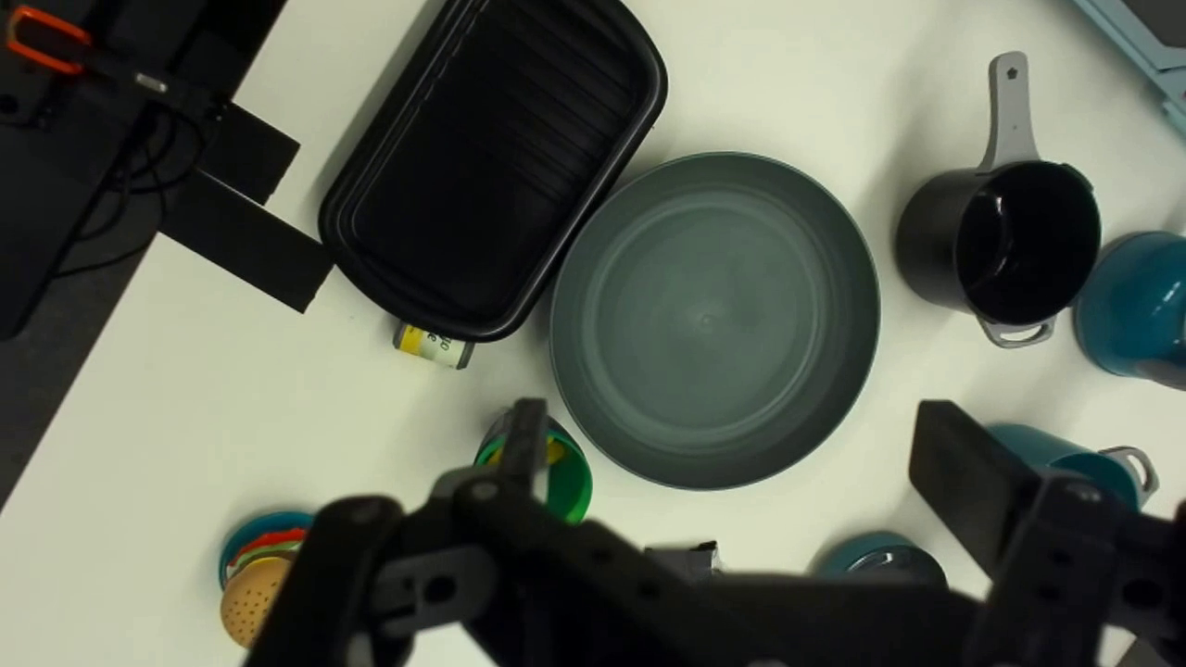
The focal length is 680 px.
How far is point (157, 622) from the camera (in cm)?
50.8
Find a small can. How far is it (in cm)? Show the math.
Location: (447, 350)
Endpoints: (394, 335), (470, 357)
Size in pixels = √((470 − 394)² + (357 − 335)²) = 79 px
Real size ≈ 5.4 cm
Distance = focal length × real size / size in pixels = 680 × 5.4 / 79 = 46.5 cm
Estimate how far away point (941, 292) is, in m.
0.52
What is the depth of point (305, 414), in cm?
49.5
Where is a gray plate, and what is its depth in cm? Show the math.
Location: (714, 307)
Endpoints: (715, 154), (715, 488)
Size in pixels = 488 − 154 = 334 px
Real size ≈ 25.3 cm
Distance = focal length × real size / size in pixels = 680 × 25.3 / 334 = 51.5 cm
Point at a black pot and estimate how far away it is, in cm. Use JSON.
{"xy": [998, 228], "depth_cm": 55.4}
